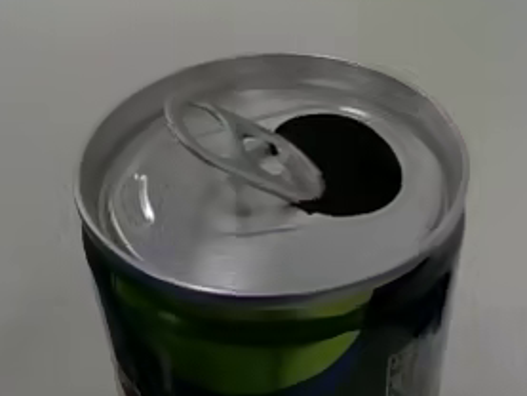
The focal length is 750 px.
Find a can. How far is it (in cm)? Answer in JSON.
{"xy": [274, 290], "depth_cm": 8.4}
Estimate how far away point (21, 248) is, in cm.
23.2
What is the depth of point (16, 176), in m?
0.263
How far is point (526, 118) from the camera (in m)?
0.280
